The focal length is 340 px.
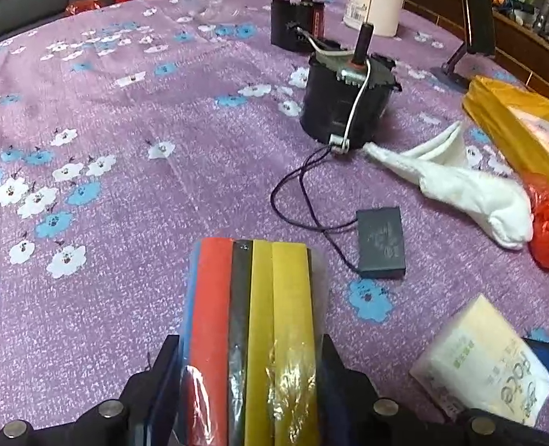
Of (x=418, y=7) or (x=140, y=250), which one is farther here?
(x=418, y=7)

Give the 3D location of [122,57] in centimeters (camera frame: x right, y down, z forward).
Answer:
(-15.9, -18.4, 30.5)

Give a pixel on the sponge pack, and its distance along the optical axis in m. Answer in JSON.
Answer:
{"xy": [253, 341], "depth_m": 0.105}

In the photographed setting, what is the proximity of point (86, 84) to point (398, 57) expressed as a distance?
14.20 inches

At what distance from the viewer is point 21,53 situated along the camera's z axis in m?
0.34

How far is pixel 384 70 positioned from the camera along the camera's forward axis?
0.678ft

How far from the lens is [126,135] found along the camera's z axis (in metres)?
0.21

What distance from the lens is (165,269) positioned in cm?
14.6

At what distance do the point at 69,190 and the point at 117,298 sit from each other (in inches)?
3.34

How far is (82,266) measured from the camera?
0.462ft

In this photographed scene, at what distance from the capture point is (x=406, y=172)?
0.19m

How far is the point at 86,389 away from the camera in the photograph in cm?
10.5

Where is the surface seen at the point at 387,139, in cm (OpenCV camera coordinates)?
(8.4, -6.3, 23.7)

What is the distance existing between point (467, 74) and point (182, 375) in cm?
50.0

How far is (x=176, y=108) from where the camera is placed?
0.23 meters

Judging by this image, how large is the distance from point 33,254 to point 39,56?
0.36 m

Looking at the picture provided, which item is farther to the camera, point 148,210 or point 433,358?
point 148,210

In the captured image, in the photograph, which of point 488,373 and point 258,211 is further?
point 258,211
